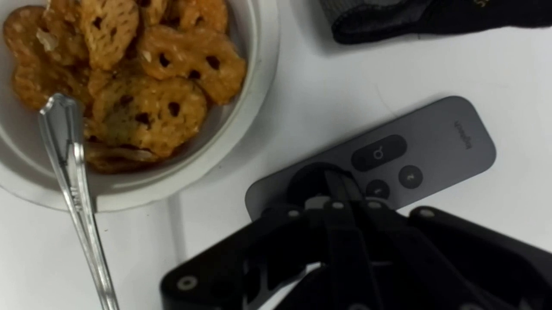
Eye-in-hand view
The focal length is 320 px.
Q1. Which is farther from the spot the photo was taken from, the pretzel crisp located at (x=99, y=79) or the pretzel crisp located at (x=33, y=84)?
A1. pretzel crisp located at (x=99, y=79)

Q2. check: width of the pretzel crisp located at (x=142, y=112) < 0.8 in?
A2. Nope.

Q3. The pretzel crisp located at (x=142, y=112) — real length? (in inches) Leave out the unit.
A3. 2

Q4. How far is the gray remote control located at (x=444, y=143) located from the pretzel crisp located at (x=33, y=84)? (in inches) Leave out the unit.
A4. 8

